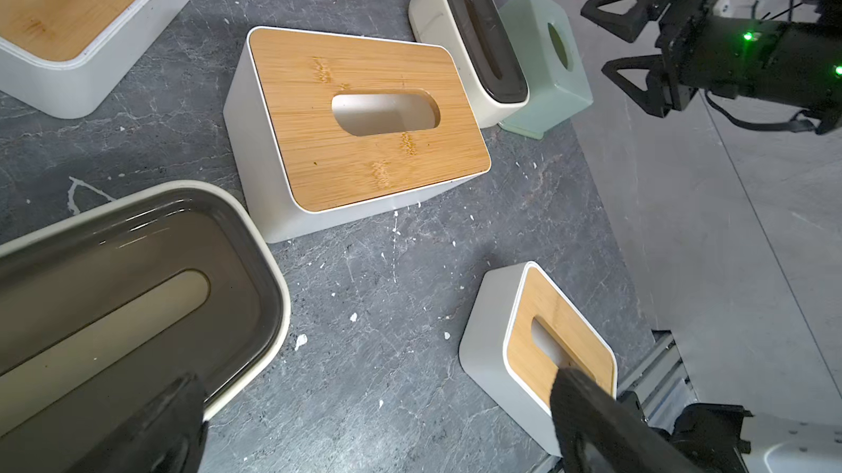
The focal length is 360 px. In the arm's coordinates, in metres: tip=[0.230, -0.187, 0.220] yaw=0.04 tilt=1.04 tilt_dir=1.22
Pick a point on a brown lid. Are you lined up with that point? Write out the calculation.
Brown lid: pixel (64, 331)
Going straight down, the gripper lands at: (249, 389)
Gap right in the picture ≈ -0.087 m
Gap up in the picture ≈ 0.025 m
Picture right, in the arm's axes = (cos(yaw), sin(yaw)) = (cos(0.04), sin(0.04)) = (0.999, 0.040)
Picture up, in the arm's axes = (-sin(yaw), cos(yaw)) = (-0.040, 0.999)
Move = gap right × picture right + gap up × picture up = -0.087 × (0.999, 0.040) + 0.025 × (-0.040, 0.999) = (-0.088, 0.021) m
Goal = tip + move = (0.230, -0.187) + (-0.088, 0.021) = (0.142, -0.166) m
Length of the move = √((-0.088)² + 0.021²) = 0.090 m
Lined up (within 0.02 m)? 0.090 ≥ 0.02, so no
